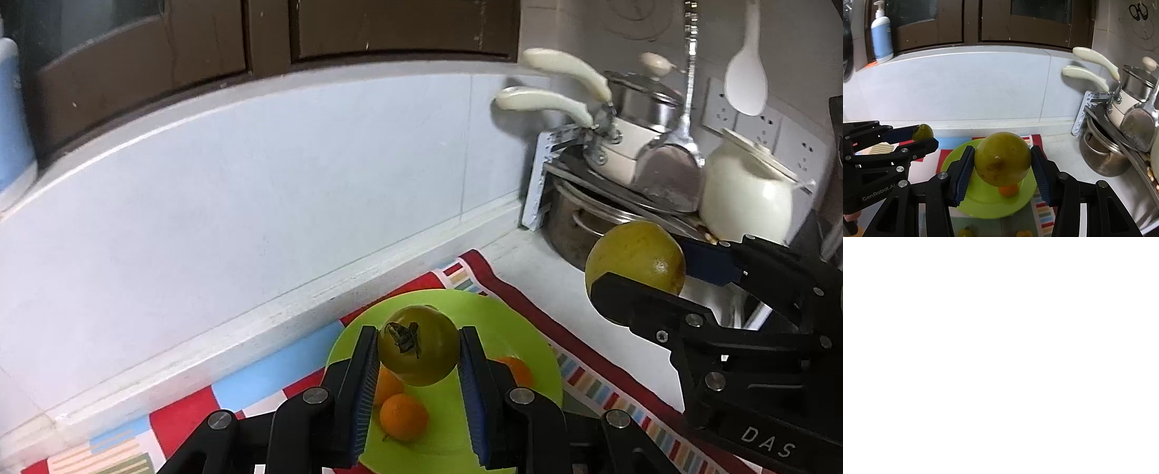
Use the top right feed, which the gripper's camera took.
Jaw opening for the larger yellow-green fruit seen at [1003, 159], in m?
0.043 m

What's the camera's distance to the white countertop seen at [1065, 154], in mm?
366 mm

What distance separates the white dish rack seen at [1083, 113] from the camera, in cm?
37.1 cm

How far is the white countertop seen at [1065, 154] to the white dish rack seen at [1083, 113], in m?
0.133 m

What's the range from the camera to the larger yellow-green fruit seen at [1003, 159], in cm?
9.3 cm

